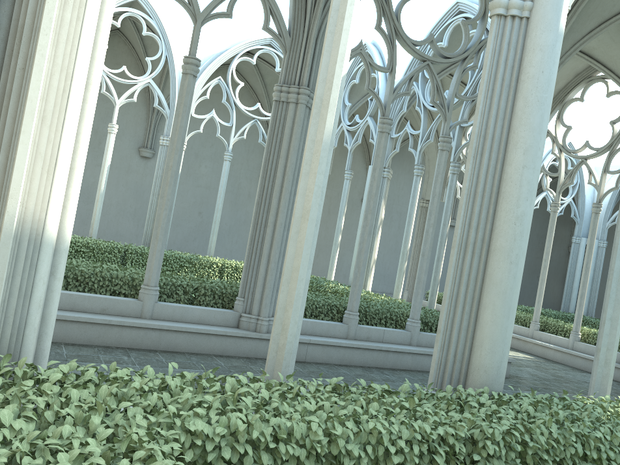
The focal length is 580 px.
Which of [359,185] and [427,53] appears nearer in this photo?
[427,53]

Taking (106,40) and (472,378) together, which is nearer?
(106,40)

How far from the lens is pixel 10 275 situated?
2934mm

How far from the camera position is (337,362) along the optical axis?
29.7ft

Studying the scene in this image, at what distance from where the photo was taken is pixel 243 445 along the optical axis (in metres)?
2.69

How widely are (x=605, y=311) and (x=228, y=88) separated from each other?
13695mm

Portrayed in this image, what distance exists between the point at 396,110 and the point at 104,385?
1303 centimetres

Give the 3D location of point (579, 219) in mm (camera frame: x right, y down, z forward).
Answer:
(11200, -527, 23925)

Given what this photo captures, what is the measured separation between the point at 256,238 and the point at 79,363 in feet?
10.3

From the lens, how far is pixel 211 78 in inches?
830

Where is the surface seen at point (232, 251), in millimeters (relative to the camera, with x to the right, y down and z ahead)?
(-2937, 725, 21807)

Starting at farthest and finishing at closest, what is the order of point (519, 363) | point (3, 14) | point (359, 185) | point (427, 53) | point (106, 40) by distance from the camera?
1. point (359, 185)
2. point (427, 53)
3. point (519, 363)
4. point (106, 40)
5. point (3, 14)

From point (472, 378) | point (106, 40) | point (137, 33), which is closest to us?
point (106, 40)

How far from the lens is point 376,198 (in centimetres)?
954

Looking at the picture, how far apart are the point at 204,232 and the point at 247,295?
1303 cm

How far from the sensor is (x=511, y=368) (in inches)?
464

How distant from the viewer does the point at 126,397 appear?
9.22 ft

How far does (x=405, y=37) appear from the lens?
9683 millimetres

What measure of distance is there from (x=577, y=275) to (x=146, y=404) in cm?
2410

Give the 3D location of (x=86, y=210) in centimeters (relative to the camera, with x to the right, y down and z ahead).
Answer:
(-753, -73, 1947)

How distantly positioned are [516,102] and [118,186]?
17.4 metres

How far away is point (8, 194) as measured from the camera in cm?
288

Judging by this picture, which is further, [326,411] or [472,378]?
[472,378]
